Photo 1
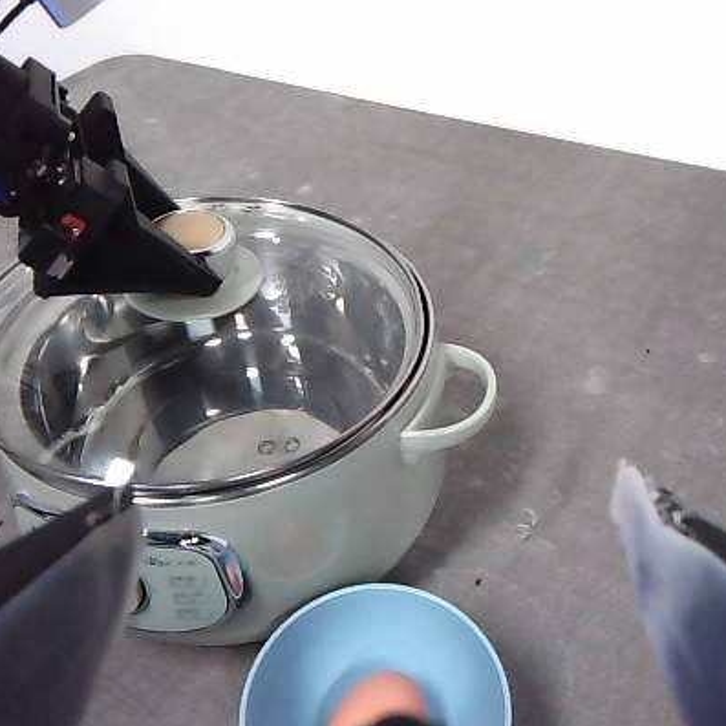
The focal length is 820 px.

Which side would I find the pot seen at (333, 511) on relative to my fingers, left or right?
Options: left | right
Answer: left
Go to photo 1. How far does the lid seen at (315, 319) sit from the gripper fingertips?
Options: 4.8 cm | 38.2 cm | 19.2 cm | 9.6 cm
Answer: 38.2 cm
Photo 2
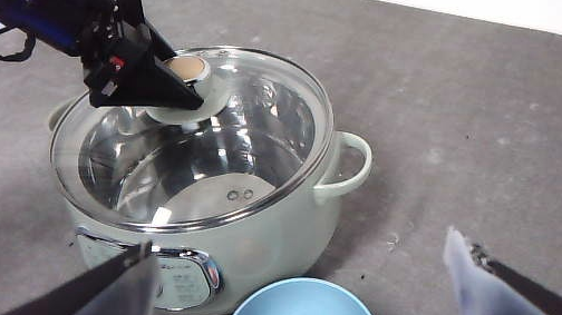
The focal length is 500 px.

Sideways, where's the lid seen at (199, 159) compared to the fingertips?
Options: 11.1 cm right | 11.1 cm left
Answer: 11.1 cm left
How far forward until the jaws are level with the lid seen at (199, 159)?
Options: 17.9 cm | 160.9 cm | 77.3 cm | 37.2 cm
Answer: 37.2 cm
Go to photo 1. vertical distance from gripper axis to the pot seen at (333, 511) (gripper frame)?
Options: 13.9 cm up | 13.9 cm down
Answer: 13.9 cm down
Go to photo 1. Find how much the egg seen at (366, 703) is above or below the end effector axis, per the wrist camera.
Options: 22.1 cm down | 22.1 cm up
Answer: 22.1 cm down
